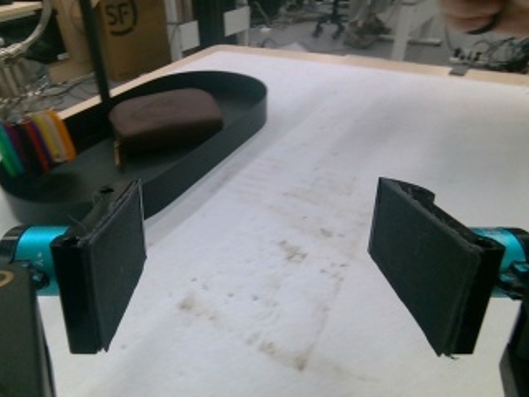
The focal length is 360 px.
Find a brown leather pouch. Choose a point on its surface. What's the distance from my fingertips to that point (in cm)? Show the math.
Where the fingertips would meet: pixel (259, 218), depth ≈ 11.2 cm
Brown leather pouch: pixel (164, 119), depth ≈ 34.5 cm
Ahead = object depth - fingertip depth = 34.5 - 11.2 = 23.3 cm
Right of the fingertips ≈ -6.9 cm
Down from the fingertips ≈ -8.1 cm
Distance = √(ahead² + right² + down²) = √(23.3² + (-6.9)² + (-8.1)²) = 25.6 cm
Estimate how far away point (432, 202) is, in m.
0.089
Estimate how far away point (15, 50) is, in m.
0.262
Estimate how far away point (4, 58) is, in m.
0.257
